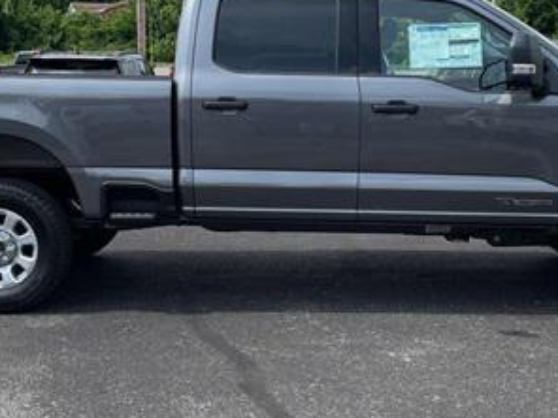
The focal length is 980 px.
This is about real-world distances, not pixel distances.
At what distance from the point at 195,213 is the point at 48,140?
102 centimetres

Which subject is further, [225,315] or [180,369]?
[225,315]

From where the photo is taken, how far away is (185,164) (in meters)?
6.10

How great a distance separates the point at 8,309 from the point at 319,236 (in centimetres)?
343

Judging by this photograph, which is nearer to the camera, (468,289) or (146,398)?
(146,398)

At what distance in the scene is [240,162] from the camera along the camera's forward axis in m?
6.09

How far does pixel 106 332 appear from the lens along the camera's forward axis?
5.89 metres

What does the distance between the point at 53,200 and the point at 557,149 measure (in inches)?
124

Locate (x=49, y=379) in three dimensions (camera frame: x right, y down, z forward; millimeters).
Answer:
(-1167, 867, 5059)

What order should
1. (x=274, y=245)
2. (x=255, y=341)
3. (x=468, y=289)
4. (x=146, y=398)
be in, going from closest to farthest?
1. (x=146, y=398)
2. (x=255, y=341)
3. (x=468, y=289)
4. (x=274, y=245)

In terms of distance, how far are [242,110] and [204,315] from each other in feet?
4.36

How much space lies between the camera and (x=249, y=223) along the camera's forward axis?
6232 millimetres

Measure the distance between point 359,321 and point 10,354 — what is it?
2.09 meters

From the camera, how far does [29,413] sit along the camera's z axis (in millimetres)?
4581

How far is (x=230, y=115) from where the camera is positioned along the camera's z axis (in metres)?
6.02

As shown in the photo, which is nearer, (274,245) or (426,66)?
(426,66)

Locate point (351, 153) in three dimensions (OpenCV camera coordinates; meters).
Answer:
(0.45, -0.34, 6.04)

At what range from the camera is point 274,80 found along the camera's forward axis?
238 inches

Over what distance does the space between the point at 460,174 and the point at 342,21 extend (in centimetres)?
121

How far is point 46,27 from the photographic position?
70229 mm

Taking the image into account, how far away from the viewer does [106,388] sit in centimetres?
491

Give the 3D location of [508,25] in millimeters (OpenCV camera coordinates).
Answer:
(1414, -1135, 6029)

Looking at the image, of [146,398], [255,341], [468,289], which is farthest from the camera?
[468,289]
